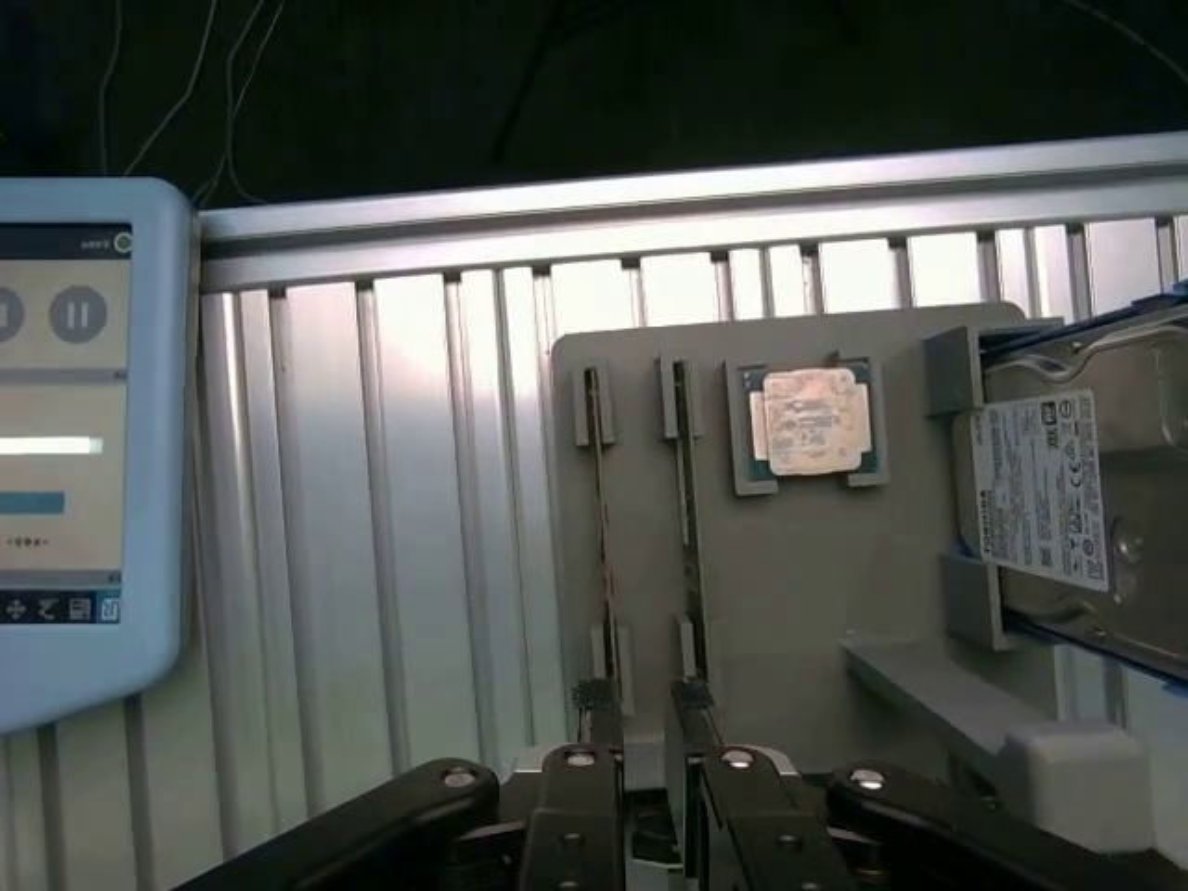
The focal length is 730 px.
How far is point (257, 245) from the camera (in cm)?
33.0
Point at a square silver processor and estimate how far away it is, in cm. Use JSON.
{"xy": [812, 420], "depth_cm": 30.2}
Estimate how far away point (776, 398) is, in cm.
30.2
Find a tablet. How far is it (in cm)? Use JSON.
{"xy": [75, 427], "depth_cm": 29.6}
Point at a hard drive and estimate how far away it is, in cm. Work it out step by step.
Pixel: (1068, 492)
Endpoints: (1070, 325), (1070, 639)
Size in the image = 639 - 325 = 314 px
Real size ≈ 10.3 cm
Depth = focal length × real size / size in the image = 730 × 10.3 / 314 = 23.9 cm
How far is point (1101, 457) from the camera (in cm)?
21.6
